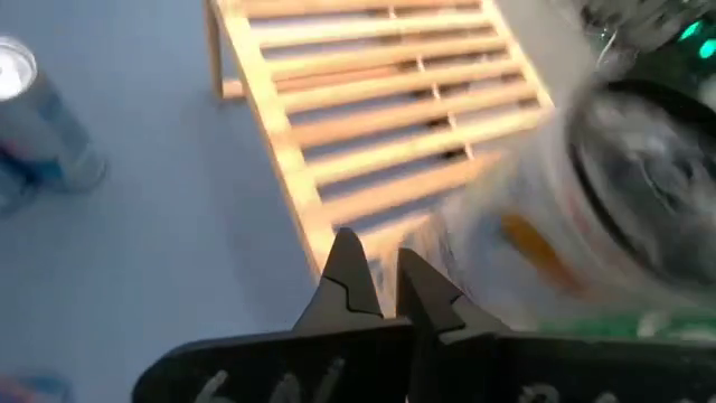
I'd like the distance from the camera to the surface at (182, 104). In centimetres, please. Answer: 38.2
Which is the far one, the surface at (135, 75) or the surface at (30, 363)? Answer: surface at (135, 75)
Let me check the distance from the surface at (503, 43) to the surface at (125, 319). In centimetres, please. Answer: 40.0
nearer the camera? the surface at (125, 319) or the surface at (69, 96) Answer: surface at (125, 319)
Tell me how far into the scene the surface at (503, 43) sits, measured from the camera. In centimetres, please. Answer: 31.7
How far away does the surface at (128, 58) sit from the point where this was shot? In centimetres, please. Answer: 38.1
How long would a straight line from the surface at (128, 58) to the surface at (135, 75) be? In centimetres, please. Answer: 2.3
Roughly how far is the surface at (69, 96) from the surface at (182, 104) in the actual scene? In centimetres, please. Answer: 10.1
